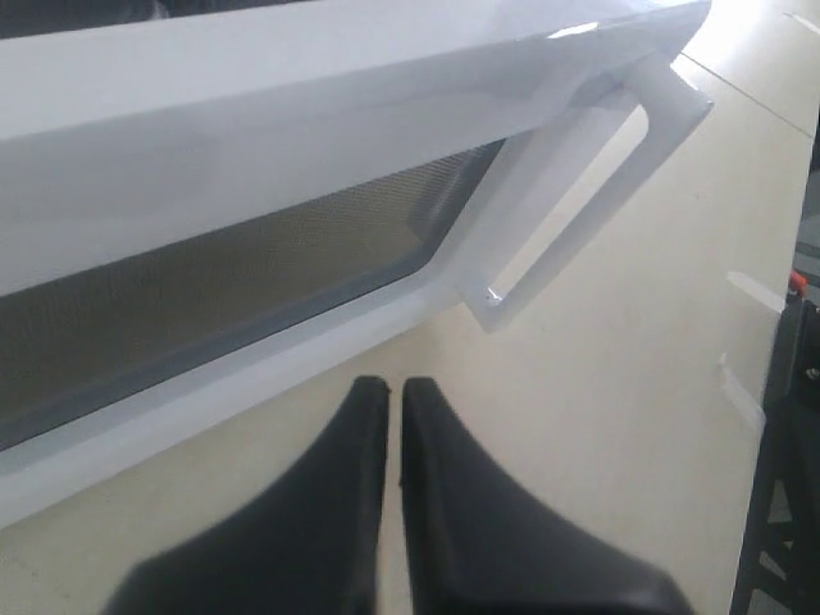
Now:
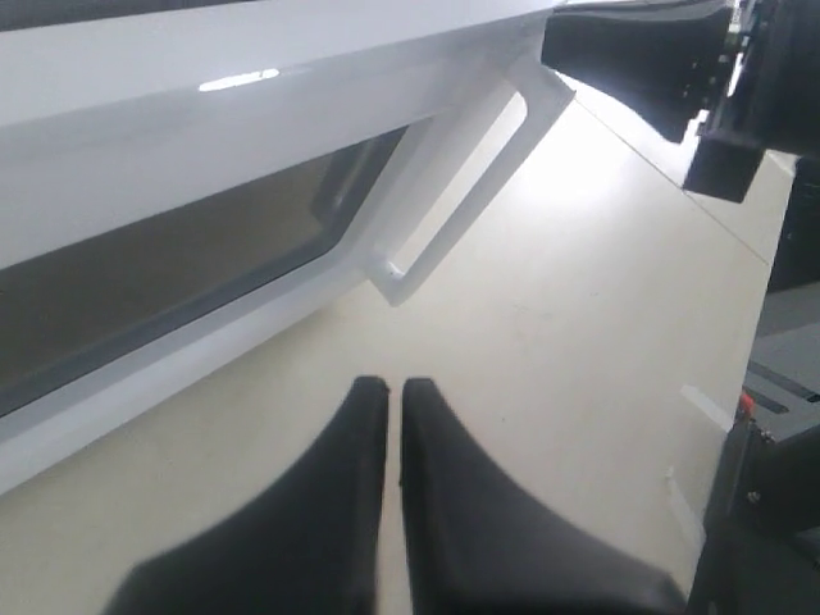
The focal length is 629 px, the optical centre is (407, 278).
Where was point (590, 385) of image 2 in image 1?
[630, 283]
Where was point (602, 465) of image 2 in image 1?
[651, 361]
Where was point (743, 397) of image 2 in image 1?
[795, 278]
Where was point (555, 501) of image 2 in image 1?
[606, 401]
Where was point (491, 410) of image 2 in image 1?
[531, 320]
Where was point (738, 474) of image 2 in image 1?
[794, 353]
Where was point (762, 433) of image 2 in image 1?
[817, 309]
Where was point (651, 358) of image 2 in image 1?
[692, 248]
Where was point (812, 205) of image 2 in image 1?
out of view
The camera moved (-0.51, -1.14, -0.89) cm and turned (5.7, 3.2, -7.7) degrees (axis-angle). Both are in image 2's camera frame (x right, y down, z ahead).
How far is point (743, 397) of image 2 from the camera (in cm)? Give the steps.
Match in image 1: (795, 278)
Lens distortion: small
Corrected for the turn = (795, 278) rotated by (-5.7, -3.2, 7.7) degrees = (744, 388)
Disparity in y = 388 - 397 = -9 px, too small to triangulate
Estimated depth: about 64.2 cm
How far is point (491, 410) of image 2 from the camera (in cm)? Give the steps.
Match in image 1: (531, 320)
Lens distortion: small
Corrected for the turn = (531, 320) rotated by (-5.7, -3.2, 7.7) degrees = (485, 397)
Disparity in y = 397 - 410 = -13 px
Pixels from centre = 397 - 278 = 119 px
Depth = (focal length * move down - pixels from centre * move ahead) / disparity = (629 * (-1.14) - 119 * (-0.89)) / (-13) = (-717.06 - (-105.91)) / (-13) = -611.15 / (-13) = 47.0 cm
